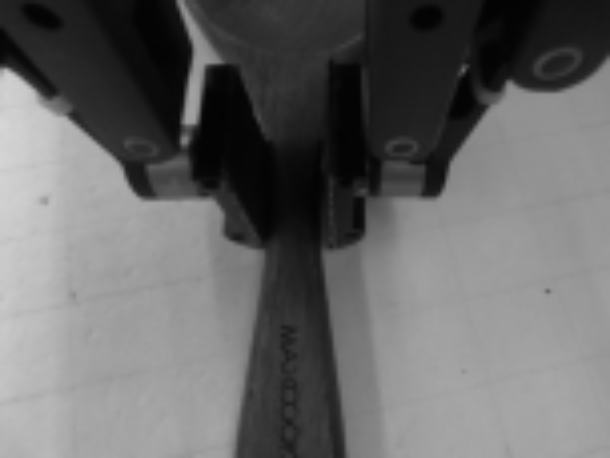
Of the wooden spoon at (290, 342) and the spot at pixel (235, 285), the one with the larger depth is the spot at pixel (235, 285).
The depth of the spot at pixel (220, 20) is 10 centimeters.
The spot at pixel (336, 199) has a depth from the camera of 7 centimeters.
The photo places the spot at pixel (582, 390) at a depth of 9 centimeters.
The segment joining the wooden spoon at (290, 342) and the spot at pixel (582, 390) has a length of 7 centimeters.
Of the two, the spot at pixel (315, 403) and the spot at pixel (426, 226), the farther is the spot at pixel (426, 226).
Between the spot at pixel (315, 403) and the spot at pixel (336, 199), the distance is 4 centimeters.
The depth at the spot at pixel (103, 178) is 12 centimeters.
